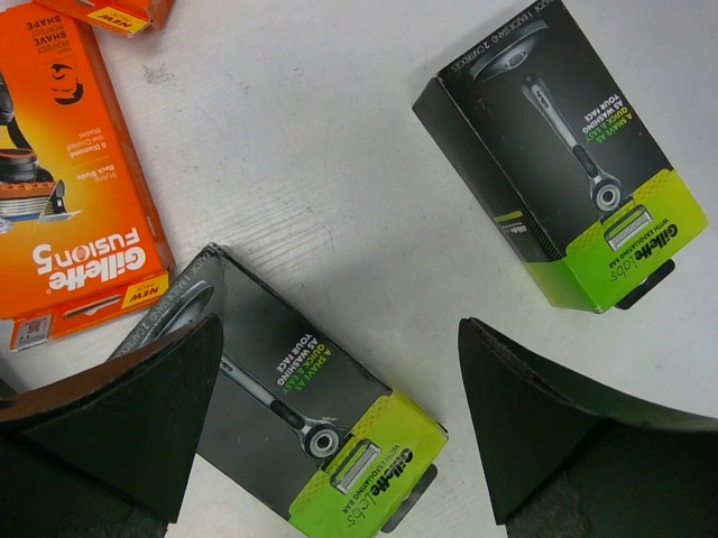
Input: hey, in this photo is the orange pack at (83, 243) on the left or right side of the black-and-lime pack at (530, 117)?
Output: left
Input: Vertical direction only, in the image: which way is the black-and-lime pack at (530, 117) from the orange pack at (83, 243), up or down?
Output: up
